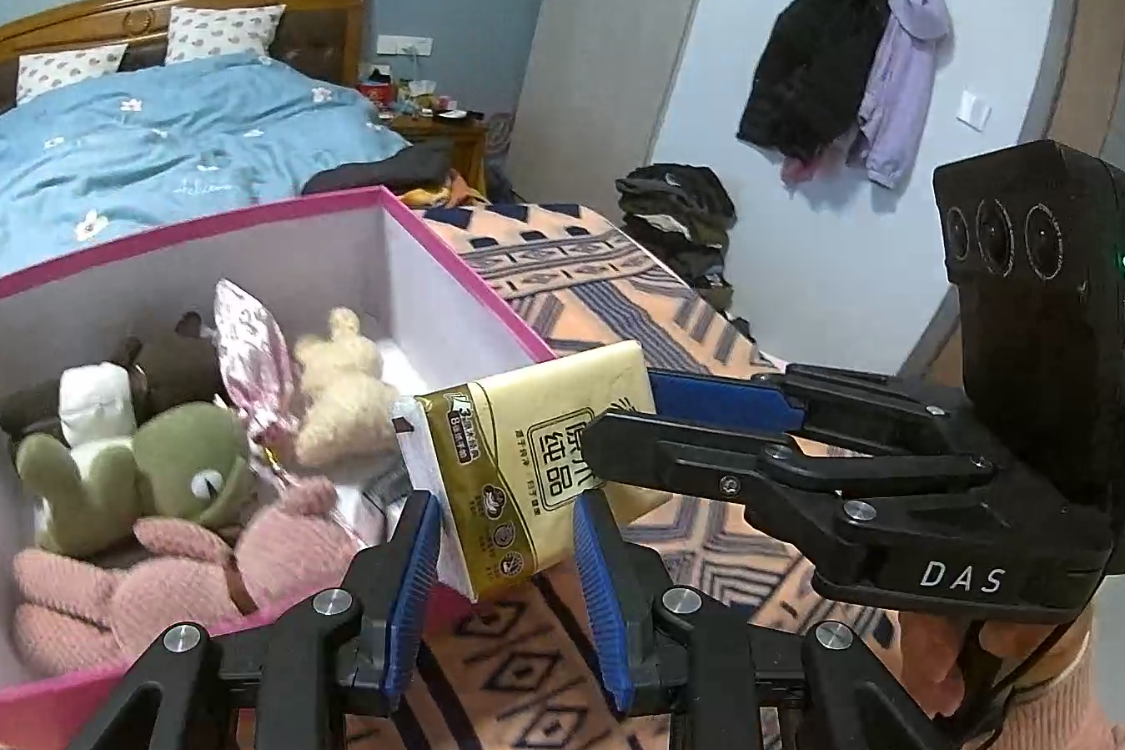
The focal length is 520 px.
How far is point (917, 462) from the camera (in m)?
0.092
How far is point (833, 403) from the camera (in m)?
0.140
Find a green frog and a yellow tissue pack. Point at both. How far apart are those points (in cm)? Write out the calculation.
Green frog: pixel (174, 463), depth ≈ 19.5 cm
Yellow tissue pack: pixel (533, 463), depth ≈ 12.9 cm
Offset in the image plane ≈ 15.9 cm
Depth offset = 19.5 - 12.9 = 6.6 cm
Straight-line distance = √(offset in the image plane² + depth offset²) = √(15.9² + 6.6²) = 17.2 cm
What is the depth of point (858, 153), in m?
1.066
